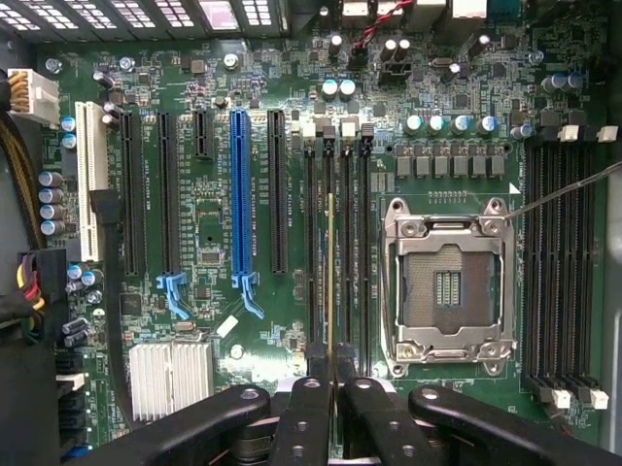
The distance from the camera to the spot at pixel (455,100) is 214 mm.
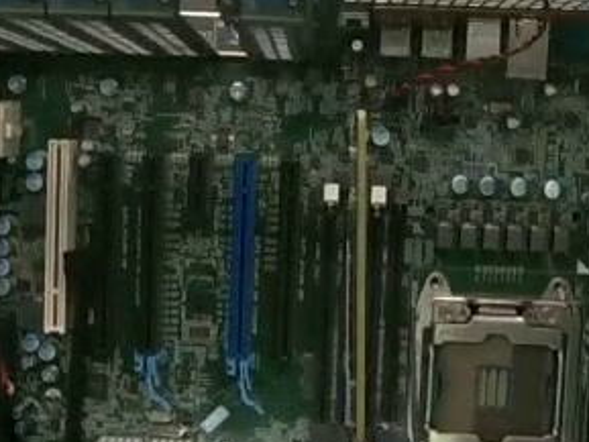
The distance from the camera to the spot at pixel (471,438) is 365 mm.
